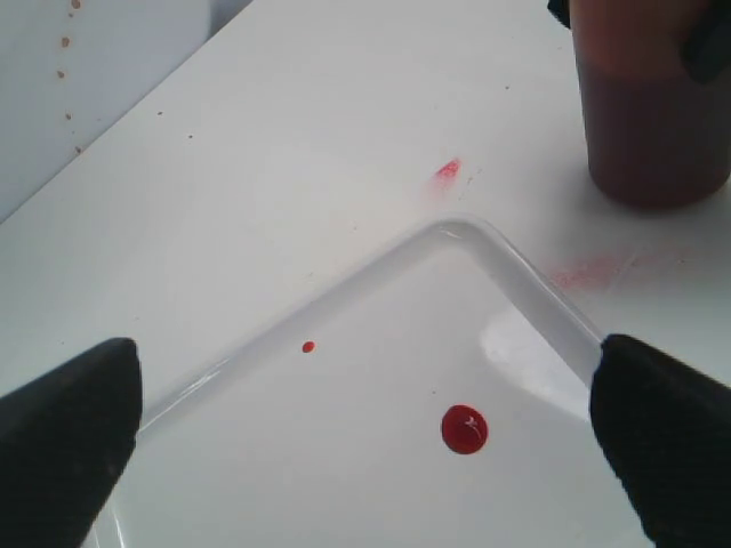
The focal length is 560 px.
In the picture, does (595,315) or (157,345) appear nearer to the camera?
(595,315)

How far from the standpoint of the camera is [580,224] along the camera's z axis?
1.002 ft

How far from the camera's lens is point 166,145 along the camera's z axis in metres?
0.443

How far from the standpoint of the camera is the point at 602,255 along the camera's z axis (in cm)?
29.2

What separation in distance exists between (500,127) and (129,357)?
0.305 metres

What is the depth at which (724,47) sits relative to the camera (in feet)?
0.660

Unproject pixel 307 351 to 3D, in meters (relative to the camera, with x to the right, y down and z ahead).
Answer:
(-0.030, 0.056, 0.309)

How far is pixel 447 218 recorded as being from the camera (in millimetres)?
330

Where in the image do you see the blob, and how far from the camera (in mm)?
(465,429), 263 mm

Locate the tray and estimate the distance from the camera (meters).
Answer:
[537, 299], 0.287 meters

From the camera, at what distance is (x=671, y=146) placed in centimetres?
25.6

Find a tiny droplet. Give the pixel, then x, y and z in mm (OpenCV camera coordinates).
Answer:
(306, 348), at (-31, 55, 310)

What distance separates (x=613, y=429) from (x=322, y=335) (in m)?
0.223

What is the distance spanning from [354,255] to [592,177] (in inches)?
5.58

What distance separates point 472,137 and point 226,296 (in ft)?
0.605

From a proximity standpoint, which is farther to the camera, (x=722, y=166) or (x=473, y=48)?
(x=473, y=48)

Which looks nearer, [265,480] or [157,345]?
[265,480]

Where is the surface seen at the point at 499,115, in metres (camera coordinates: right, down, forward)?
(0.088, -0.086, 0.364)

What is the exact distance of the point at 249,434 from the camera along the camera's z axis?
0.963 feet

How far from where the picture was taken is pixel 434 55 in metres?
0.413
